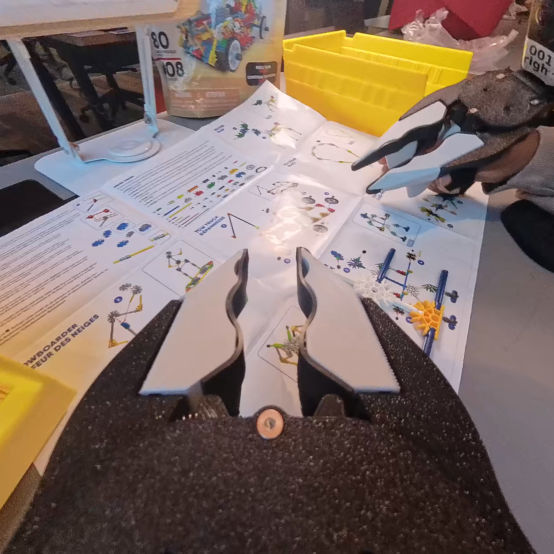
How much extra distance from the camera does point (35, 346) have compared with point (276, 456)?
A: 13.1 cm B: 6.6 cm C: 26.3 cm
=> A
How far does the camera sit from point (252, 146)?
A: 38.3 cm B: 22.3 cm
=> A
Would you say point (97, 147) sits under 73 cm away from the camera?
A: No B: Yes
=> B
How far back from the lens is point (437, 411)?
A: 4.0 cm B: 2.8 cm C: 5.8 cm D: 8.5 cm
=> C
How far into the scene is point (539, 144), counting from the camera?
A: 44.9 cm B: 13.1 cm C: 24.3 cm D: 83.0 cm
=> C
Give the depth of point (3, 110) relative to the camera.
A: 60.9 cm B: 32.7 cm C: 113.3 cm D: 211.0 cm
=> D
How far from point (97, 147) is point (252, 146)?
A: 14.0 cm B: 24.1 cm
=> B
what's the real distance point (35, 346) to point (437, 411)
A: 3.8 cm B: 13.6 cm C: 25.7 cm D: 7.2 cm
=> C
